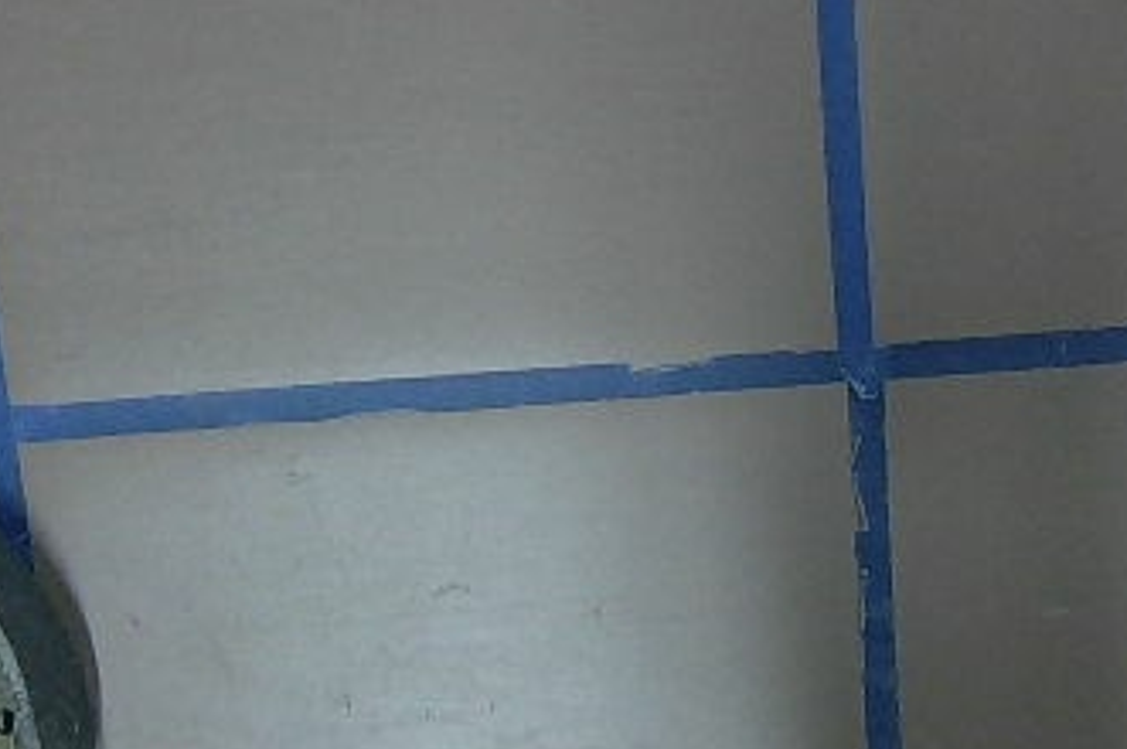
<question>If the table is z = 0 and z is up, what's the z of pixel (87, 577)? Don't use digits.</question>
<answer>zero centimetres</answer>
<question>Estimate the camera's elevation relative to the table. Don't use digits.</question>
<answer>forty-three centimetres</answer>
